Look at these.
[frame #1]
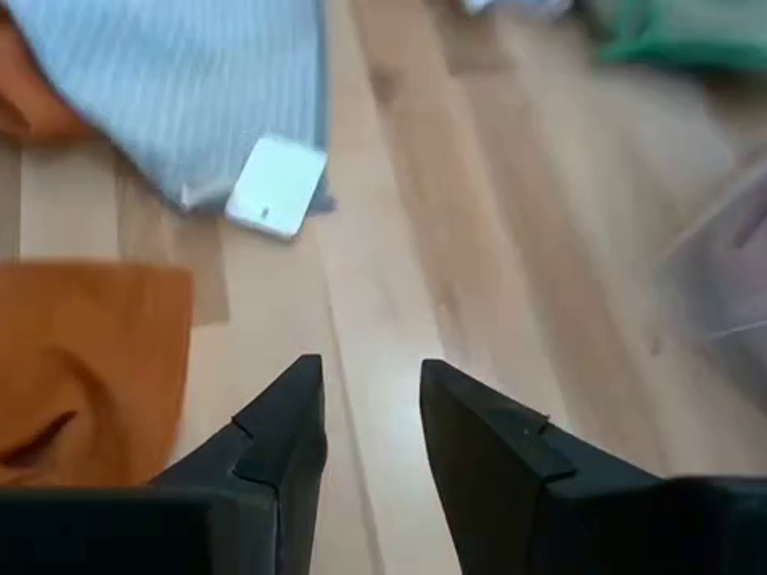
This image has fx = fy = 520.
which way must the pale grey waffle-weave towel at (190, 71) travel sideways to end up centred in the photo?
right
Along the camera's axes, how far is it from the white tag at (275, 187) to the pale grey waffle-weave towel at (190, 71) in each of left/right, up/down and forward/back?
left 0.042 m, up 0.057 m, forward 0.006 m
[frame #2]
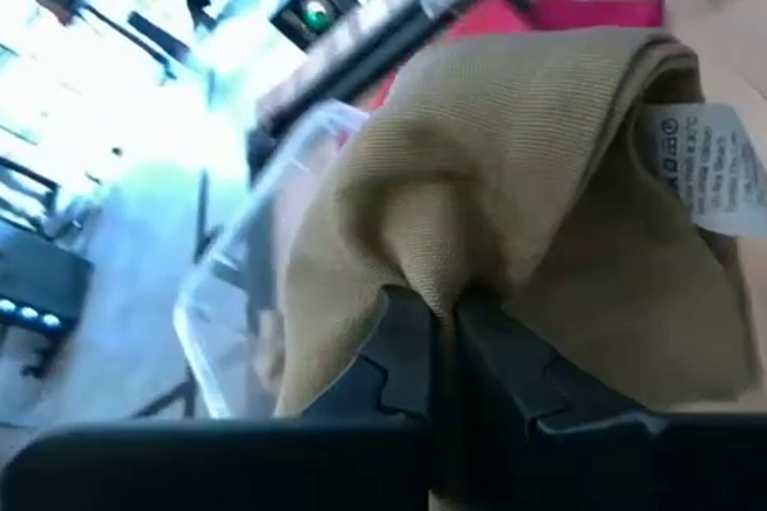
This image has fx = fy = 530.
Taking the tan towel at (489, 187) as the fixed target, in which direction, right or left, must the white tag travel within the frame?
left
